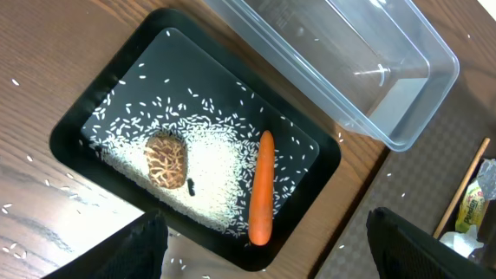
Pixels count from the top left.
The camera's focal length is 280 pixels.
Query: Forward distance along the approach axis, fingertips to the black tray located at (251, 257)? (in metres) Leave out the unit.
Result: 0.171
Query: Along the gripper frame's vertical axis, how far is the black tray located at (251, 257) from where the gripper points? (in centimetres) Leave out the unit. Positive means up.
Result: -23.3
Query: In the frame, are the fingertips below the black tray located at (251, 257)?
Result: no
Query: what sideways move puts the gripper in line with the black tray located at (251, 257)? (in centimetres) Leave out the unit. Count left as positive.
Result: +2.0
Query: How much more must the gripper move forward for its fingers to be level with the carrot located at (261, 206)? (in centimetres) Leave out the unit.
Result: 19.0
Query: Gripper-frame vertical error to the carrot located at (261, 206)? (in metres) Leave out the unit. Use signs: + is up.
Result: -0.167
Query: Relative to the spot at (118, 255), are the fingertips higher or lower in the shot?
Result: higher
